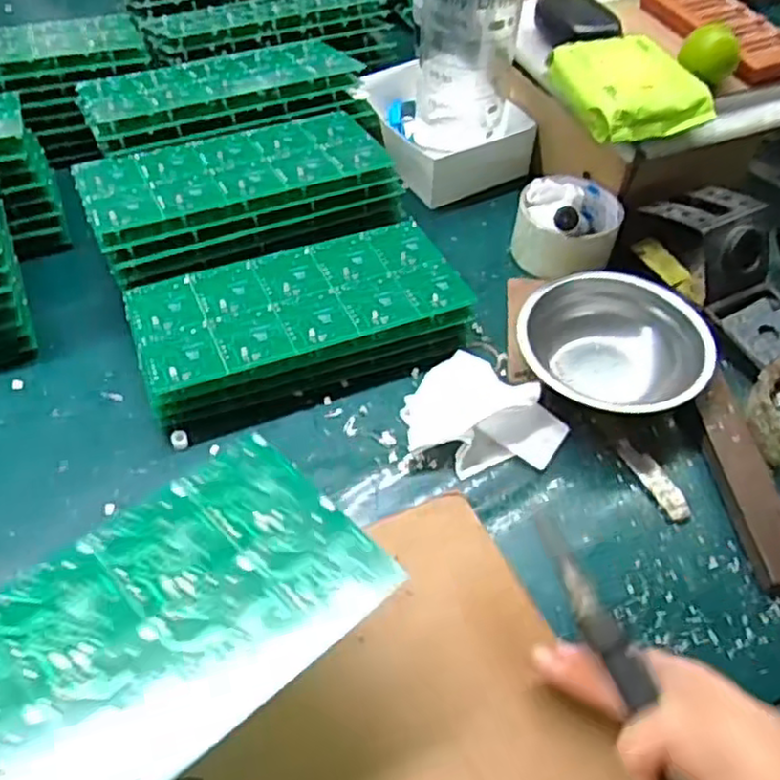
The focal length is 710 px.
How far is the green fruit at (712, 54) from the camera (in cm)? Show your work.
Edge pixels: (731, 28), (695, 75)
Real size ≈ 4.7 cm
Apparent size = √((731 - 695)² + (75 - 28)²) = 59 px
Distance from the camera = focal length × real size / apparent size = 710 × 4.7 / 59 = 56.6 cm
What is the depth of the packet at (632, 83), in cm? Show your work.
Edge pixels: (562, 102), (705, 84)
Real size ≈ 11.2 cm
Apparent size = √((705 - 562)² + (102 - 84)²) = 144 px
Distance from the camera = focal length × real size / apparent size = 710 × 11.2 / 144 = 55.2 cm
